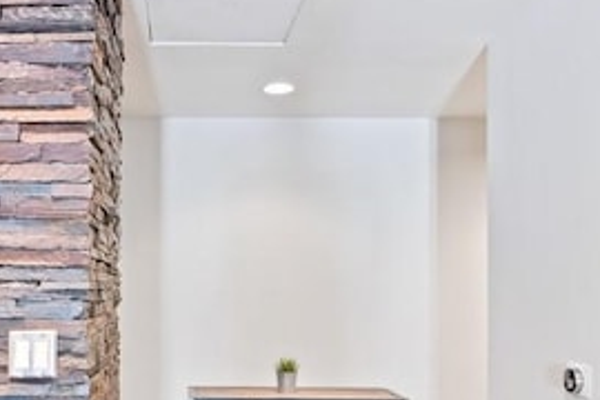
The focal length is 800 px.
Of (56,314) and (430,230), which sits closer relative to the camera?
(56,314)

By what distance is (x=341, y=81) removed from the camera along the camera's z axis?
13.4ft

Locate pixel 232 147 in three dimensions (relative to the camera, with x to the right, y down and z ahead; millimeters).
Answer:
(-412, -303, 4761)

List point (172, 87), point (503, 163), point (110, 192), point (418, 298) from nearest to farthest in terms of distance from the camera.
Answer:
point (110, 192)
point (503, 163)
point (172, 87)
point (418, 298)

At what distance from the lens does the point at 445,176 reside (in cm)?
492

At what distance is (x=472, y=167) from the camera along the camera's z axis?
4953 mm

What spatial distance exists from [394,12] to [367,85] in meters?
1.04

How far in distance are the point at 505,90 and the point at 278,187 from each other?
5.92 ft

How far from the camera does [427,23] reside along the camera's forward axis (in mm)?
3277

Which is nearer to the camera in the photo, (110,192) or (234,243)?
(110,192)

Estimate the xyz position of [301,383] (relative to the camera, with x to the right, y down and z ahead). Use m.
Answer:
(0.00, 1.08, 4.65)

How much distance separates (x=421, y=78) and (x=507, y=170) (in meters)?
1.05

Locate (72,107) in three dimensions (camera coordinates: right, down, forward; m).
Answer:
(-0.54, -0.22, 1.85)

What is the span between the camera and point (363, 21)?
10.6 feet

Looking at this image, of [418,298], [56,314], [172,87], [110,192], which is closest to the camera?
[56,314]

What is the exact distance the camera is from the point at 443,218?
489 cm

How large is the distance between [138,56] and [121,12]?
2.29ft

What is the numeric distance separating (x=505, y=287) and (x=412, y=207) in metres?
1.79

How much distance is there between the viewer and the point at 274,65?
3763mm

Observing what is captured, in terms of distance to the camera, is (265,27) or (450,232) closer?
(265,27)

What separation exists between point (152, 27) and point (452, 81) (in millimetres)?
1641

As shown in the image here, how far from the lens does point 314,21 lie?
3181mm

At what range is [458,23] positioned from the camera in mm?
3275
